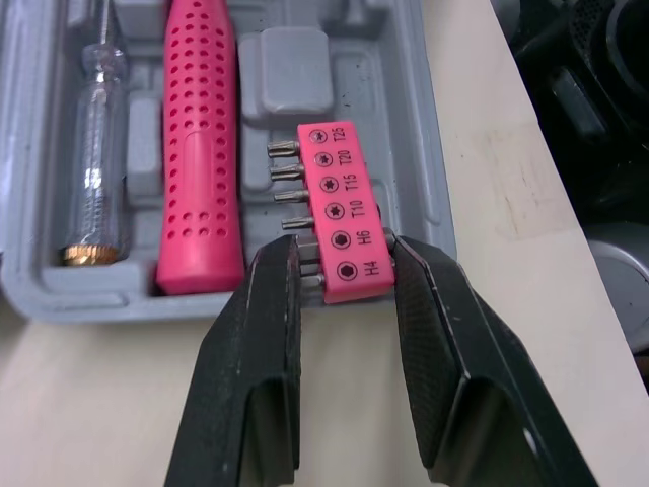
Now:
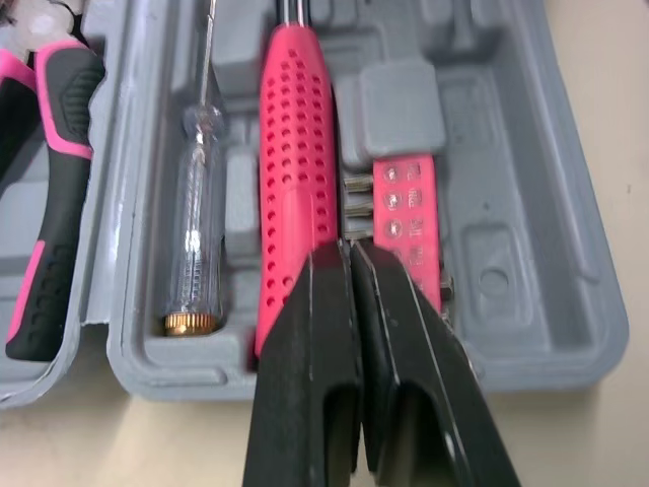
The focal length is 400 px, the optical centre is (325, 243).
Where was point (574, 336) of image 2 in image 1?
hidden
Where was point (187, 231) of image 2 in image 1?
[87, 169]
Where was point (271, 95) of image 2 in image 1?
[175, 43]
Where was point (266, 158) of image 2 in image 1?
[169, 104]
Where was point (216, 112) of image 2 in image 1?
[117, 52]
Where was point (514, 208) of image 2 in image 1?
[387, 166]
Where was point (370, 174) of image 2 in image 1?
[267, 127]
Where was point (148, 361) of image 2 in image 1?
[47, 288]
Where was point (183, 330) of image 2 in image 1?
[83, 260]
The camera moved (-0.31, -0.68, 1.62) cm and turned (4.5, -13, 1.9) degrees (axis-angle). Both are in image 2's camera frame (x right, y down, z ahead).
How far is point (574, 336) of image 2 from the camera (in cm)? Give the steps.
In image 1: hidden, so can't triangulate
Depth by eye: about 9.1 cm
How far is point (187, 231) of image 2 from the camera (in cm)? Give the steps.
In image 1: (87, 169)
Lens distortion: small
With the camera's turn undone = (87, 169) rotated by (-4.5, 13, -1.9) degrees = (197, 212)
Disparity in y = 212 - 231 = -19 px
Pixels from centre = 212 - 243 = -31 px
Depth = (focal length * move down - pixels from centre * move ahead) / disparity = (400 * (-0.68) - (-31) * 1.62) / (-19) = (-272 - (-50.22)) / (-19) = -221.78 / (-19) = 11.7 cm
